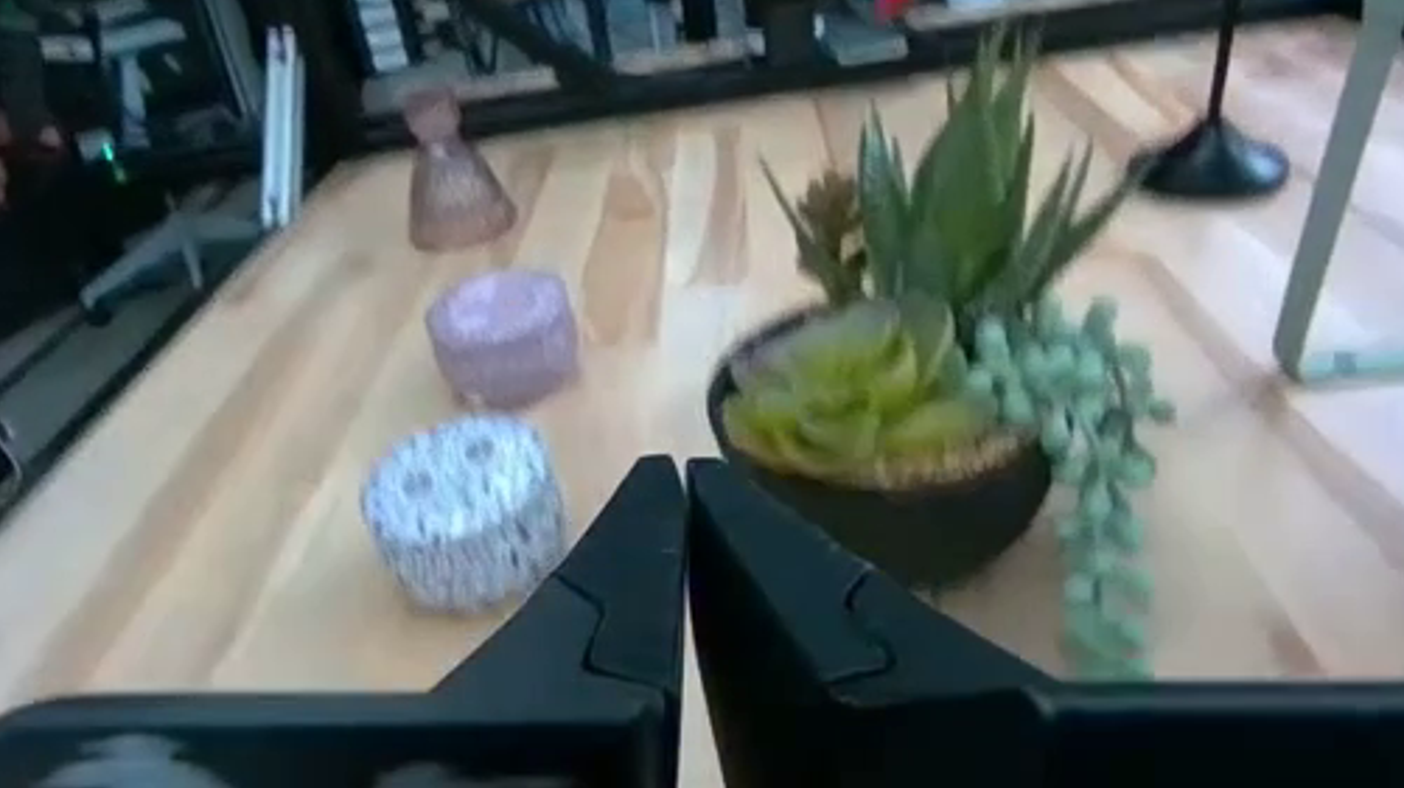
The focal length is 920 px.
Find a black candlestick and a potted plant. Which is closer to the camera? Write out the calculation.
Black candlestick: at (1217, 164), depth: about 43.0 cm
Potted plant: at (926, 396), depth: about 23.2 cm
Comparison: 23.2 < 43.0
Closer to the camera: potted plant
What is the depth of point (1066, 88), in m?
0.59
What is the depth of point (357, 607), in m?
0.30
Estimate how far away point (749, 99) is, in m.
0.68
